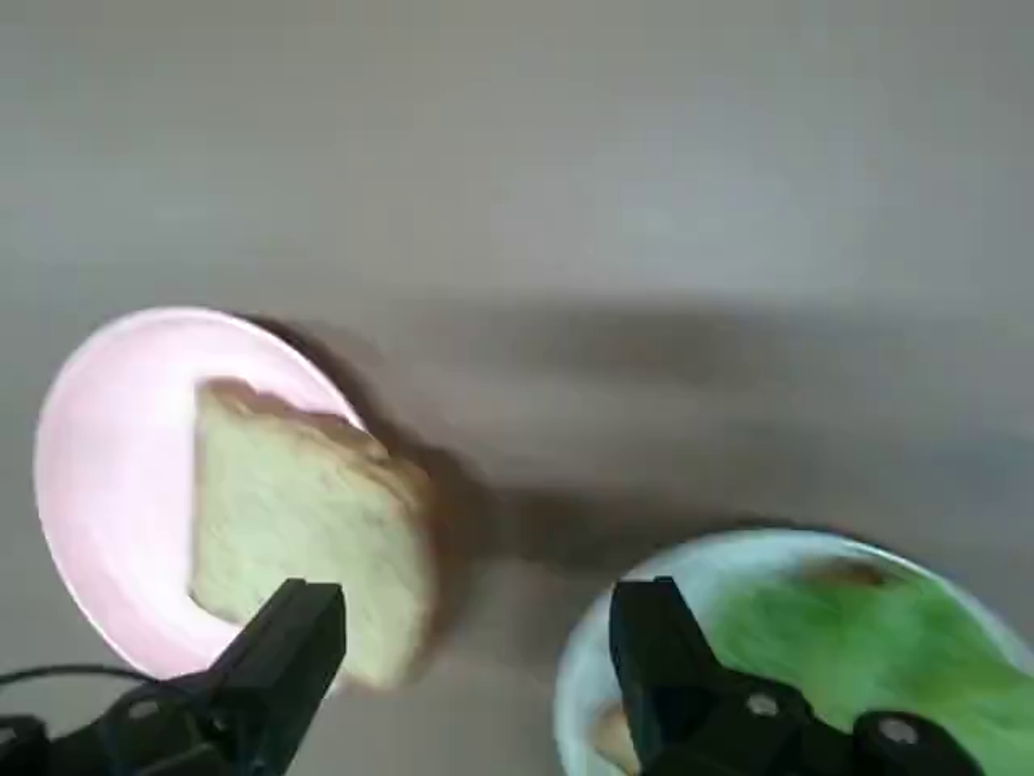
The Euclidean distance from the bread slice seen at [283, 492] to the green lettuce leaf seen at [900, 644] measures 24.5 cm.
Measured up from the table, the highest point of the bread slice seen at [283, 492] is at 5.6 cm.
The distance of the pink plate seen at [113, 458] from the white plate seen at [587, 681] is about 25.9 cm.
